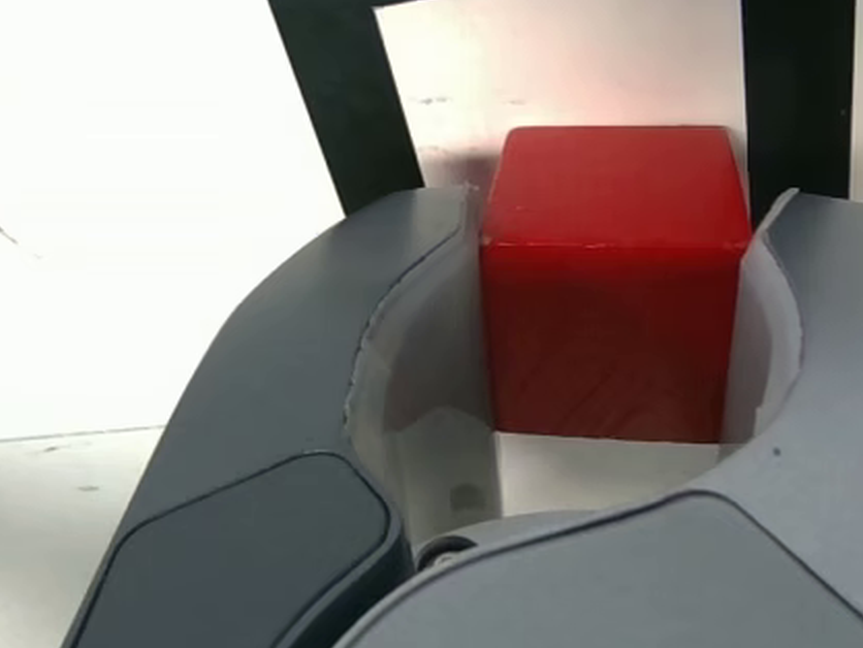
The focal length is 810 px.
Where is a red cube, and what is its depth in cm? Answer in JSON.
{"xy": [614, 240], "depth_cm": 11.4}
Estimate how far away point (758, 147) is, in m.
0.148
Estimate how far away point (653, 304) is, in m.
0.117
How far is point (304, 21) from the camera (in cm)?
14.2
